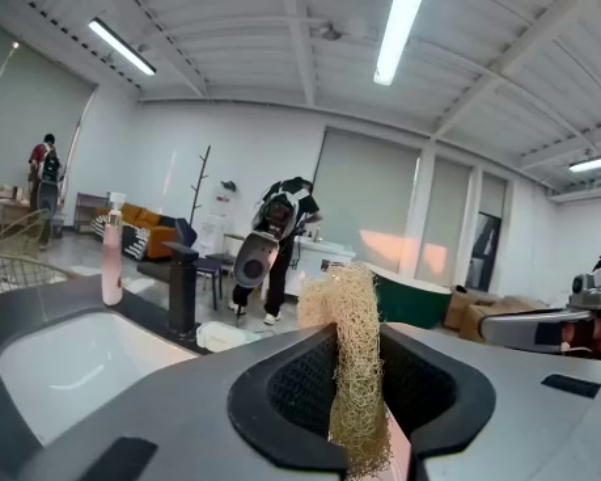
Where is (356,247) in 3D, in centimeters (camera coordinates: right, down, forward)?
(82.9, 10.4, 287.3)

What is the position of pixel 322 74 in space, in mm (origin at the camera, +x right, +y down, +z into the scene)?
(167, -2115, 2066)

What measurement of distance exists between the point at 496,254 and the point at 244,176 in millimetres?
4550

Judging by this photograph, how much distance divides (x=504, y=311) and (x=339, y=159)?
118.48 inches

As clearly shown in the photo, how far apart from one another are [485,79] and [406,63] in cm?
85.4

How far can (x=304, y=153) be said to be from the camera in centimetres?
283.4

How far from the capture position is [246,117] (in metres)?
2.940

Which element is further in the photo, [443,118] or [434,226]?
[434,226]

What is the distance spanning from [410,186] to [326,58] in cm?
215.6

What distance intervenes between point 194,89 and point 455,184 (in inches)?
179.64

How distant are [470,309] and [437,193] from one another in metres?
1.866

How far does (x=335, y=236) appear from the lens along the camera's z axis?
291.8cm

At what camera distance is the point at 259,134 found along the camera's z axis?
9.556ft

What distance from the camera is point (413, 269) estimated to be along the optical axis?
2.642 metres

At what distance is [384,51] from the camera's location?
3.719 ft

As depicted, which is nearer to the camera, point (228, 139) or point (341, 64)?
point (341, 64)

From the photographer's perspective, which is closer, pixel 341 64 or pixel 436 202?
pixel 341 64

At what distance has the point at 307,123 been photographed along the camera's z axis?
2.816 meters

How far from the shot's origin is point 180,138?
3.131 meters

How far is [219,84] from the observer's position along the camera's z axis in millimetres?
2773

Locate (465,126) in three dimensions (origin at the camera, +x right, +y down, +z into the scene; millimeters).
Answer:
(2292, -1679, 1947)
